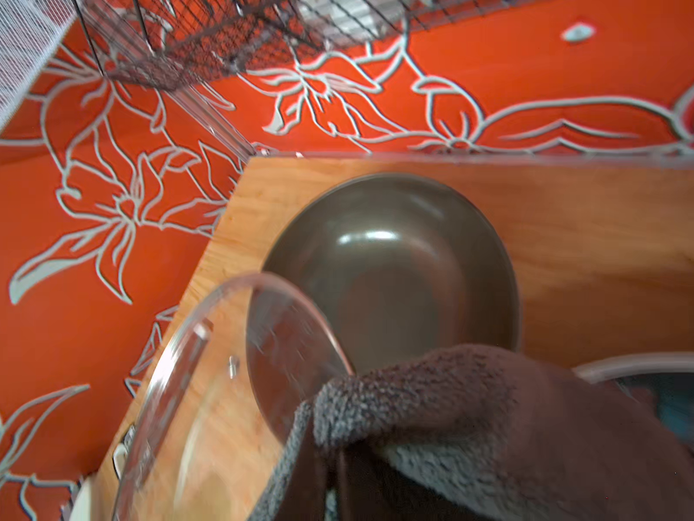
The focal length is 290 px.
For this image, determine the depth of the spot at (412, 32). 31.2 cm
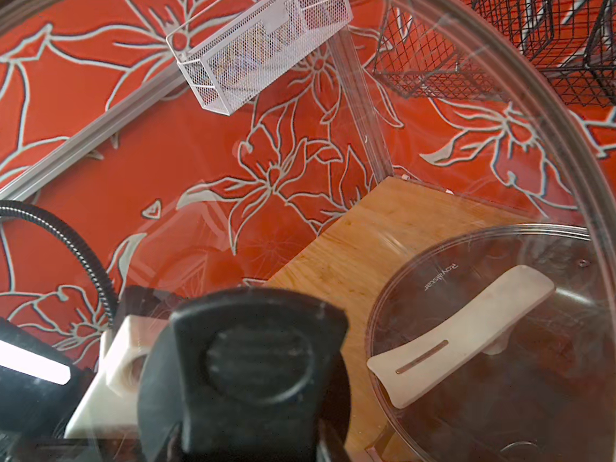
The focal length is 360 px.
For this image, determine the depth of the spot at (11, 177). 51.3 cm
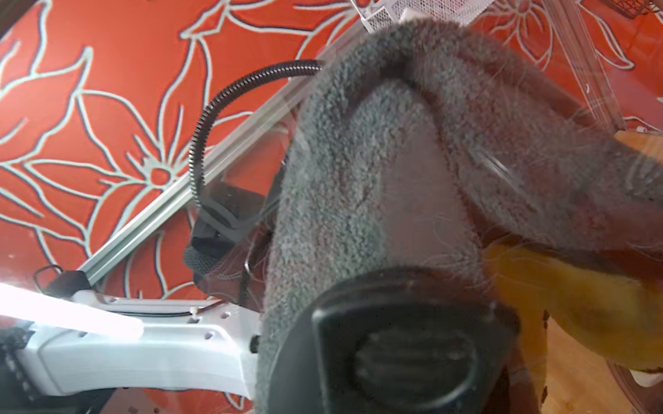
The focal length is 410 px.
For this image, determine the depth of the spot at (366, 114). 11.4 cm
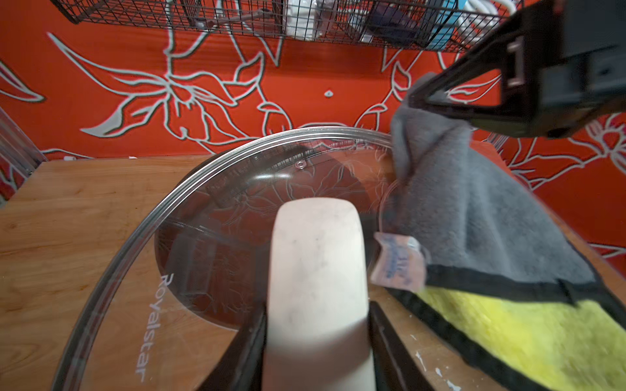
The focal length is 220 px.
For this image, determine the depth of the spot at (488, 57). 15.8 cm
